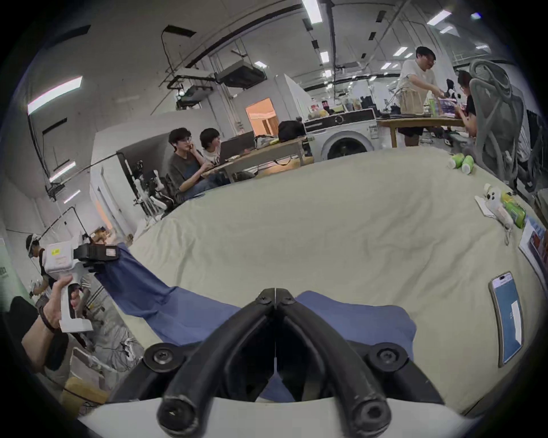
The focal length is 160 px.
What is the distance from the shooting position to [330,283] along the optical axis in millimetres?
234

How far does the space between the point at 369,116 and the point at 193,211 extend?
1.41 metres

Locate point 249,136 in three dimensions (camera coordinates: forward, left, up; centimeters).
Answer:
(155.3, 25.8, 86.7)

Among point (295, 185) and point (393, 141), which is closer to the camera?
point (295, 185)

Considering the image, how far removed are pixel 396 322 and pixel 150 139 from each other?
18.418 ft

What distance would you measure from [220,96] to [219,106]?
39.6 cm

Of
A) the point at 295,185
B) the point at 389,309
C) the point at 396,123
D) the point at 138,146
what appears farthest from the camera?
the point at 138,146

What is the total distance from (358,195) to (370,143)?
0.96 metres

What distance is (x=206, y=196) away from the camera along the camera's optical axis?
114.8 centimetres

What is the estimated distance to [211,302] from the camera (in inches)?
10.76

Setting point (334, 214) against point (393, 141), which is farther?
point (393, 141)

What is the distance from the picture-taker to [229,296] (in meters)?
0.28

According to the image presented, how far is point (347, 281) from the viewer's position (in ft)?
0.74

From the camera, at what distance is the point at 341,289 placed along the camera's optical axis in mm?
218

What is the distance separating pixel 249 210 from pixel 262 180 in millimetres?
452

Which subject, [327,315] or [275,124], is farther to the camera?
[275,124]

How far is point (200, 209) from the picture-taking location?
88.7 centimetres

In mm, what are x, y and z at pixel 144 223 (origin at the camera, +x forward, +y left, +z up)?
(3100, 3118, -108)

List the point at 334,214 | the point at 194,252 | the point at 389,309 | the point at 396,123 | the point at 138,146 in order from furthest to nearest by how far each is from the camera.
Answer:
the point at 138,146 > the point at 396,123 > the point at 194,252 > the point at 334,214 > the point at 389,309

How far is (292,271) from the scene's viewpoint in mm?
285

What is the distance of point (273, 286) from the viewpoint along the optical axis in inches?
10.63

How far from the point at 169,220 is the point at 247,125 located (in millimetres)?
6030

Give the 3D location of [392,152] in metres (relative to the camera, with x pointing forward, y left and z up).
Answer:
(0.710, -0.671, 0.379)
